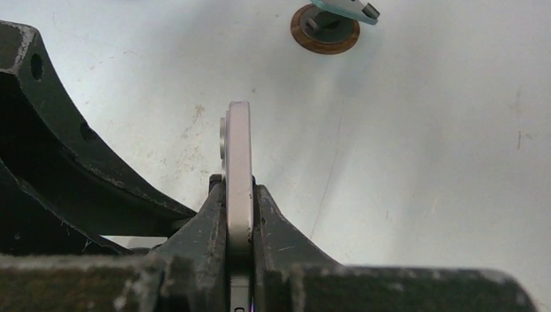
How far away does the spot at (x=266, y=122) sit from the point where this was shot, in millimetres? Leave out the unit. 450
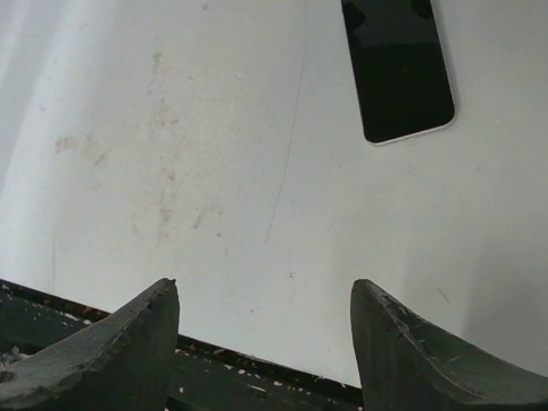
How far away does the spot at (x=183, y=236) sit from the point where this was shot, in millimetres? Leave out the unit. 450
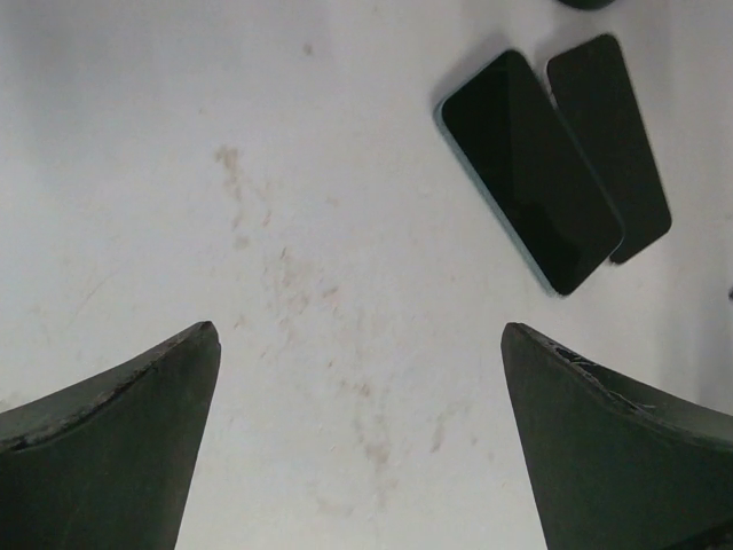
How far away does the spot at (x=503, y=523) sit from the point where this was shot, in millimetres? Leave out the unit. 306
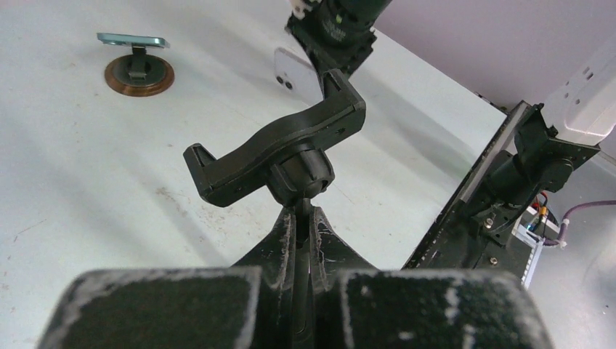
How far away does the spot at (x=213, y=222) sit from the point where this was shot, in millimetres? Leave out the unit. 361
